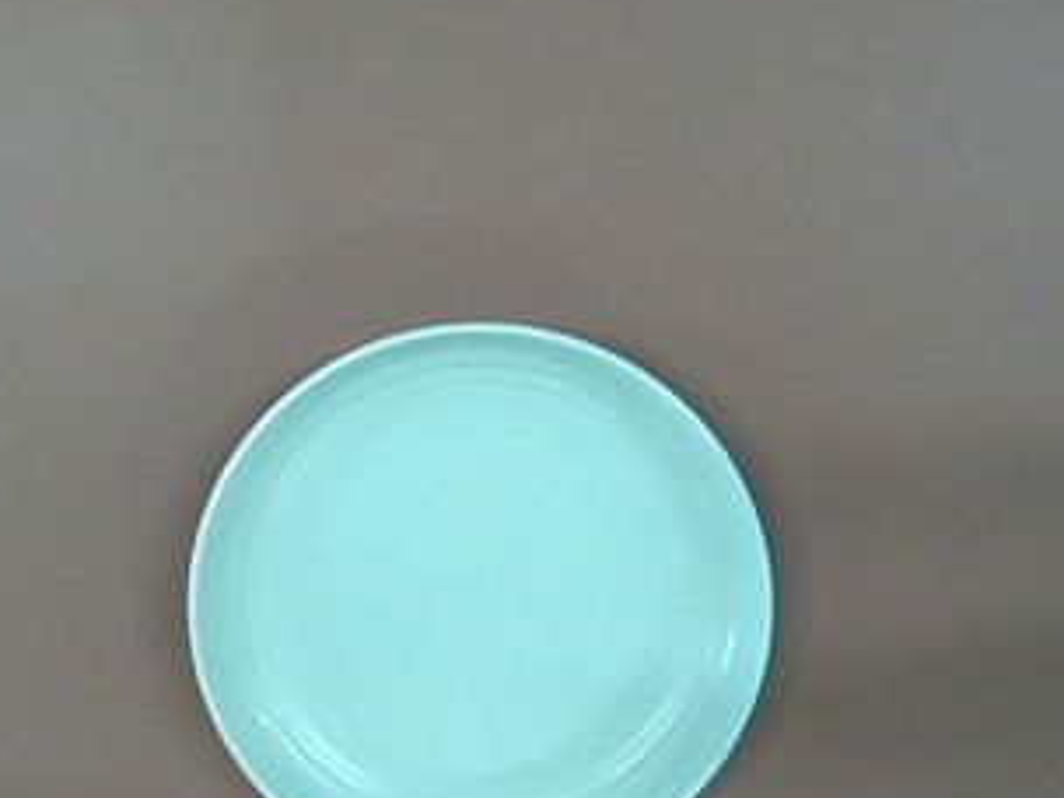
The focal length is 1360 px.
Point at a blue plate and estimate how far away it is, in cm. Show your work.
Pixel: (484, 589)
Opposite edges: (190, 607), (771, 607)
Span in pixels = 771 − 190 = 581 px
Physical span ≈ 19.9 cm
Depth = focal length × physical span / span in pixels = 1360 × 19.9 / 581 = 46.6 cm
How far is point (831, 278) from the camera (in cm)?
46.0
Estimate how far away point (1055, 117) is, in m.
0.45
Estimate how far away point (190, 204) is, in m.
0.46
